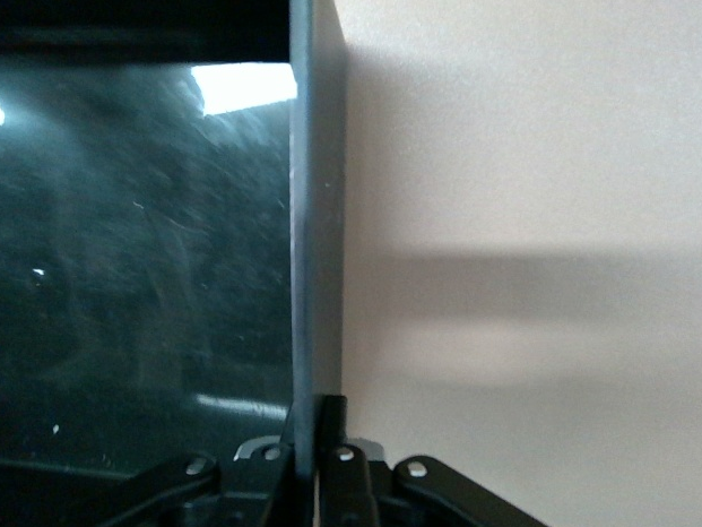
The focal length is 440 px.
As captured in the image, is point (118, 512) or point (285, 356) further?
point (285, 356)

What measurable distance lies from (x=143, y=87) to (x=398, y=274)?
0.145 metres

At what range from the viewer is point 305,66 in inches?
3.59

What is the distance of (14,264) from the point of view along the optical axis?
224 mm

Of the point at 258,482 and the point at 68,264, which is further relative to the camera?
the point at 68,264

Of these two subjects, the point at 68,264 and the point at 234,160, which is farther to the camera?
the point at 68,264

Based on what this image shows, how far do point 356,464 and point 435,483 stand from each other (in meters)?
0.021

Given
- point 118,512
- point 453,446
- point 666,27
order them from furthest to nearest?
point 453,446
point 666,27
point 118,512

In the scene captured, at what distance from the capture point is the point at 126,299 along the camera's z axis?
22.2 cm

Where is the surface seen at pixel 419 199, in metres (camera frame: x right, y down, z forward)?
(0.031, -0.029, 0.200)

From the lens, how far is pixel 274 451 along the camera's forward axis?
11.9 cm

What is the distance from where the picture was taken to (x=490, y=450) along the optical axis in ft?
0.692

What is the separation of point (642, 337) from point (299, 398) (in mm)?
162

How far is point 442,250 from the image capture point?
0.202m

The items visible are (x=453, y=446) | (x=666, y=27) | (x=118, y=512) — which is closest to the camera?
(x=118, y=512)

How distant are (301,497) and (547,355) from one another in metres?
0.137

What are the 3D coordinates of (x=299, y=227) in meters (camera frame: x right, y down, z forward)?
(-0.012, -0.008, 0.100)

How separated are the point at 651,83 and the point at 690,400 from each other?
0.137m

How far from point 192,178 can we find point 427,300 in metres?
0.125

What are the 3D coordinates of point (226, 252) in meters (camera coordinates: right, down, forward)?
(-0.060, -0.005, 0.211)

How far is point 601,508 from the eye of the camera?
0.210 m

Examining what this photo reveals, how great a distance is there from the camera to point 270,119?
195 millimetres

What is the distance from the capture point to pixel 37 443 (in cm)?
24.3
